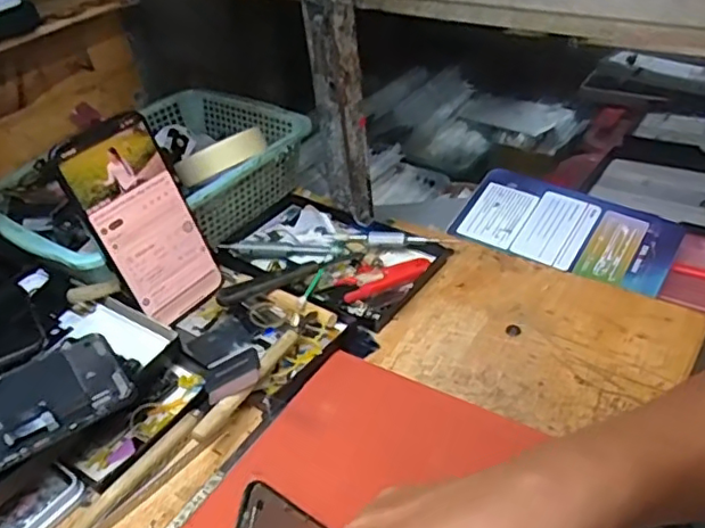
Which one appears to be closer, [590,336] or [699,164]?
[590,336]

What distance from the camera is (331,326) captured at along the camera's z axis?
49.2 centimetres

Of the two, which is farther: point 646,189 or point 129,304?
point 646,189

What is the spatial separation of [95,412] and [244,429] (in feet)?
0.325

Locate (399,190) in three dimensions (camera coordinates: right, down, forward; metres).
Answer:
(0.059, -0.092, 0.808)

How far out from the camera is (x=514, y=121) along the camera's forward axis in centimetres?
86.9

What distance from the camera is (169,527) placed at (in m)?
0.382

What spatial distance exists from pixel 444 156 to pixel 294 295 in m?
0.427

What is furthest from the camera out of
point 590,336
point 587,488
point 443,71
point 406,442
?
point 443,71

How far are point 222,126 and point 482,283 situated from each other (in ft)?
1.100

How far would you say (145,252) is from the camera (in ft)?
1.603

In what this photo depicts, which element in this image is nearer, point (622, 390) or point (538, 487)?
point (538, 487)

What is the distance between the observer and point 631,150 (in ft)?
2.186

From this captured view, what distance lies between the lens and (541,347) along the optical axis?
460 mm

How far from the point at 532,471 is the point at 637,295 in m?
0.278

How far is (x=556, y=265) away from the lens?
0.542 metres

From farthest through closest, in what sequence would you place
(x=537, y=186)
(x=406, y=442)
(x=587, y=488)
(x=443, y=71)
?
(x=443, y=71)
(x=537, y=186)
(x=406, y=442)
(x=587, y=488)

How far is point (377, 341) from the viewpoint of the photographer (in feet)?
1.586

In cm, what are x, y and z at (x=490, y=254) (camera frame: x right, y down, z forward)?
(11.7, -0.8, 54.7)

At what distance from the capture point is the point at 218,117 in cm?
68.6

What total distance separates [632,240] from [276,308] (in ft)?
0.998

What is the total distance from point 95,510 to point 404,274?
27.4cm

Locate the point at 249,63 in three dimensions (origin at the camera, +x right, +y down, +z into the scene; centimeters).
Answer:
(-15.0, -29.4, 94.6)
